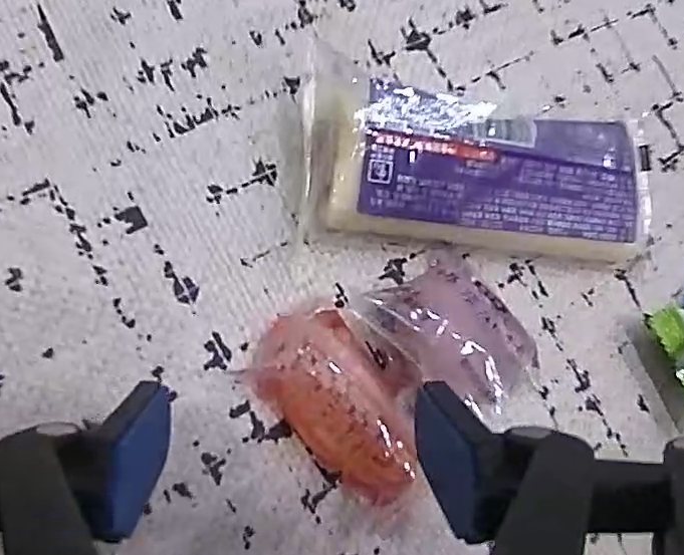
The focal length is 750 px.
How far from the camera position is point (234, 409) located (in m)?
0.187

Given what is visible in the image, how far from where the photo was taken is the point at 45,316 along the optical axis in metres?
0.175

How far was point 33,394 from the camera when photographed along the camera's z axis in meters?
0.168

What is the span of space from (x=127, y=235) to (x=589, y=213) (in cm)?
13.8

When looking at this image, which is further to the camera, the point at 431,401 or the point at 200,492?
the point at 200,492

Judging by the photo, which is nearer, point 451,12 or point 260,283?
point 260,283

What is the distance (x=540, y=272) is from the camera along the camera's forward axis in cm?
23.7

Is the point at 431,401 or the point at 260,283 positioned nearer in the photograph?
the point at 431,401

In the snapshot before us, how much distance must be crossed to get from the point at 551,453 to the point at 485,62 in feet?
0.624

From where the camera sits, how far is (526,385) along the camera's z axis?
0.726 feet

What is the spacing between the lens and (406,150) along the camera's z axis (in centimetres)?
19.9

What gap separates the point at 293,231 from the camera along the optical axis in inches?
8.24

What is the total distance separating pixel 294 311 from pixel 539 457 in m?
0.113

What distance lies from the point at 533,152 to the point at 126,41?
4.90 inches

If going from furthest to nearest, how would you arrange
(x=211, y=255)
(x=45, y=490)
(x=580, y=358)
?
(x=580, y=358)
(x=211, y=255)
(x=45, y=490)

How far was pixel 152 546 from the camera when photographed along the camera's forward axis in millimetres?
168

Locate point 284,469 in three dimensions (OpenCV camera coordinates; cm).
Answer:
(-1.4, 4.9, 18.7)

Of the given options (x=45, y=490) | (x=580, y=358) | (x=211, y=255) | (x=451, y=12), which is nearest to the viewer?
(x=45, y=490)

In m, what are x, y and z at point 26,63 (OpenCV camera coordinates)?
(-0.089, -0.060, 0.192)

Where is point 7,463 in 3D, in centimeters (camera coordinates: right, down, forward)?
(-4.2, 2.4, 8.7)

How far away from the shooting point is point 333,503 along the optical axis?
19.0cm

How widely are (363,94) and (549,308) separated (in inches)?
3.65

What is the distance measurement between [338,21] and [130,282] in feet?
0.371
